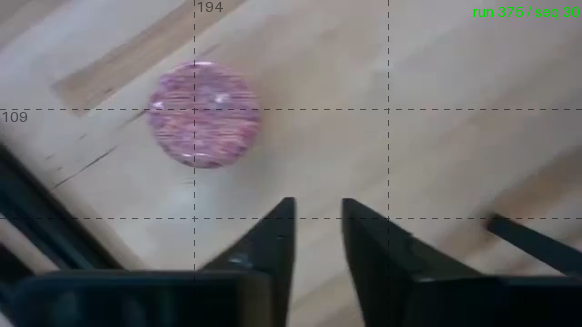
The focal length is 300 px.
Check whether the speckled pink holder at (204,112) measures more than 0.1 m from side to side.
No.

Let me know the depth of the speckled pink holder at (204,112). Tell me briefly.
Roughly 0.171 m from the viewpoint.

